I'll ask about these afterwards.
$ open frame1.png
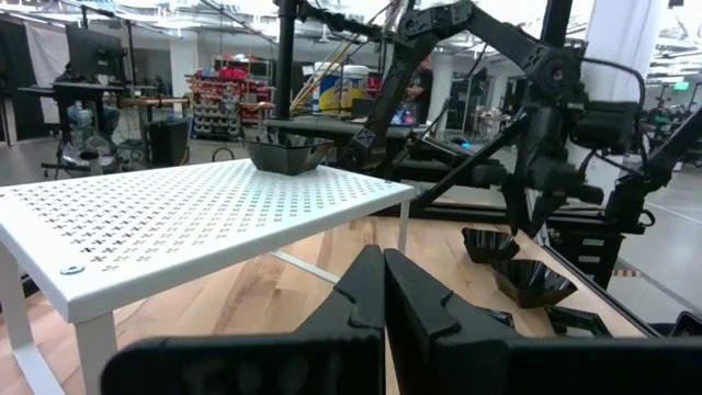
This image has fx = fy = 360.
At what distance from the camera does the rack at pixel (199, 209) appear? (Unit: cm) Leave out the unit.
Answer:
27.9
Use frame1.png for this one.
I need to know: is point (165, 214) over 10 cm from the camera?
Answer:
Yep
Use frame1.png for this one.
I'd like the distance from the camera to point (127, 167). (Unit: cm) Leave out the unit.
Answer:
286.7
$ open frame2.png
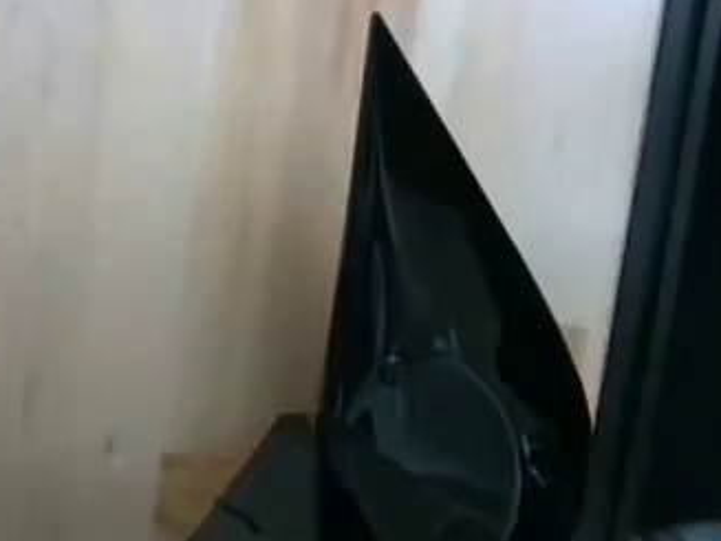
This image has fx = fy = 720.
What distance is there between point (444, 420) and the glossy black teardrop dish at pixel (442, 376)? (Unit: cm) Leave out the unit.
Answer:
0.7
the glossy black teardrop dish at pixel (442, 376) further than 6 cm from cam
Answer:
Yep
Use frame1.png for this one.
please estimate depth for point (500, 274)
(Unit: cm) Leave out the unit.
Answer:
50.2
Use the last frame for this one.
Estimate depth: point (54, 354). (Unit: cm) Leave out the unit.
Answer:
10.2
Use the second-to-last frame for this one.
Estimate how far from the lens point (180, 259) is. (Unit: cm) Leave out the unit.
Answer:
20.0
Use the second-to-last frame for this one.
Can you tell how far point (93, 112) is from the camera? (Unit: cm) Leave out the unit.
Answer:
261.2
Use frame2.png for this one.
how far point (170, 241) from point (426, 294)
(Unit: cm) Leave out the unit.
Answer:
4.2
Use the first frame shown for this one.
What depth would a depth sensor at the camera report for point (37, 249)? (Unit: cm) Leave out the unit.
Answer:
19.6
